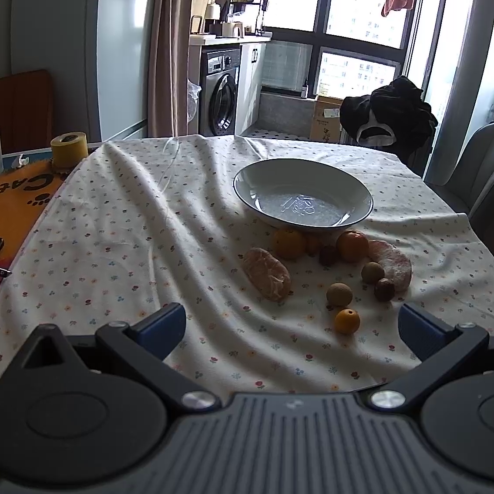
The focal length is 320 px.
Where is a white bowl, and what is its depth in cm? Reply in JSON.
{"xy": [300, 194], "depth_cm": 51.7}
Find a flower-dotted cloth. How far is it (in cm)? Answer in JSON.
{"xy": [150, 225], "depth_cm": 40.3}
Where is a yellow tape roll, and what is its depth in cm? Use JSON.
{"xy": [68, 146], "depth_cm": 49.9}
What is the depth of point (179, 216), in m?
0.431
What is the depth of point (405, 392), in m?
0.061
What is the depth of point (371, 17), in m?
2.386
